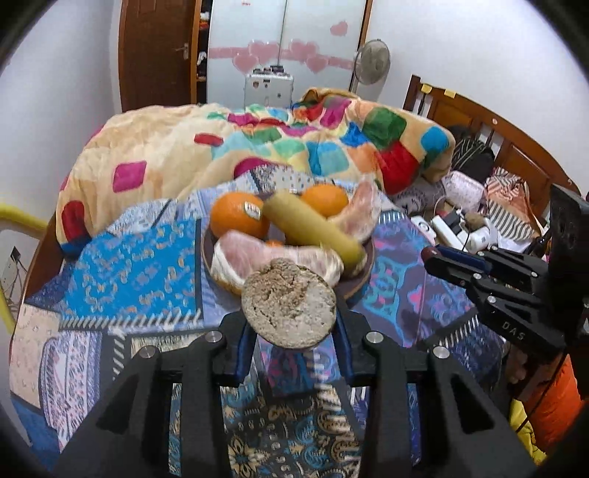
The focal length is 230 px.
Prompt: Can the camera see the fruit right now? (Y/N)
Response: Y.

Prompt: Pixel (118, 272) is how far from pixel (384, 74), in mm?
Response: Approx. 2082 millimeters.

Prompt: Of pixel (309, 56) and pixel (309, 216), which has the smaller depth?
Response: Pixel (309, 216).

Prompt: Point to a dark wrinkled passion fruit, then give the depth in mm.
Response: Not in the image.

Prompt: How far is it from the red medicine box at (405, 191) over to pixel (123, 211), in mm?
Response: Not in this picture.

